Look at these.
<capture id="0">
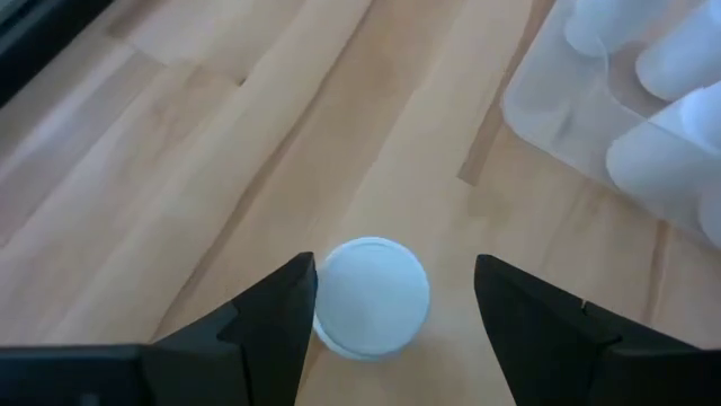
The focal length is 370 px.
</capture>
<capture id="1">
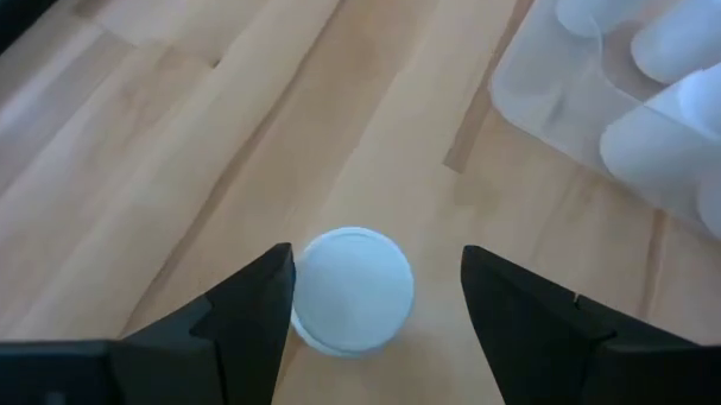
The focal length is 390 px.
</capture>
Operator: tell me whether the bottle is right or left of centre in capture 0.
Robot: Right
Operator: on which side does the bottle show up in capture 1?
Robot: Right
